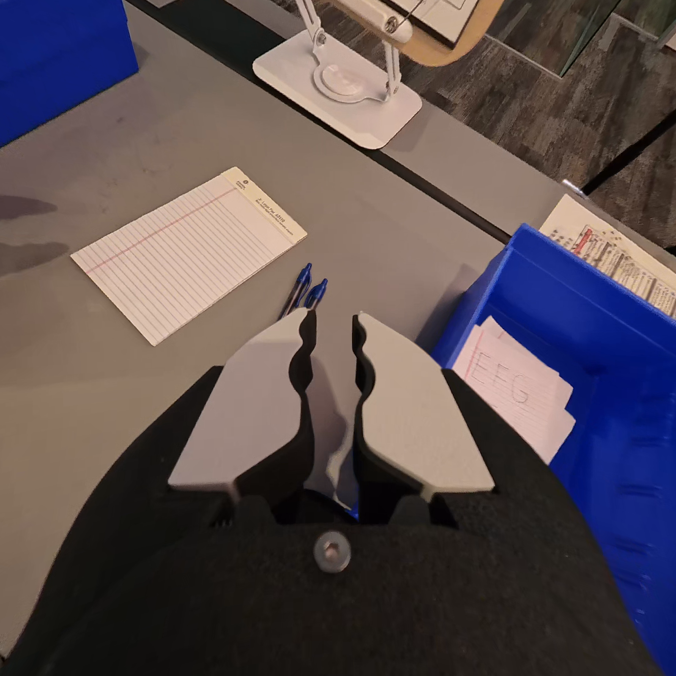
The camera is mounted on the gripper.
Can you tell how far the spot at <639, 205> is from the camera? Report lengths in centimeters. Around 169.2 cm
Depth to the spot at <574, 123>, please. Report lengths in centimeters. Around 185.6 cm
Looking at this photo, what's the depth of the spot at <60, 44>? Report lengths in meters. Around 0.312 m
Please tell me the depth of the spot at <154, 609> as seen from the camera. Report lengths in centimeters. Around 4.2 cm
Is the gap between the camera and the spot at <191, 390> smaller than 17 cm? Yes
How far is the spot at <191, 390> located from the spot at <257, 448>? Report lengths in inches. Around 1.1 in
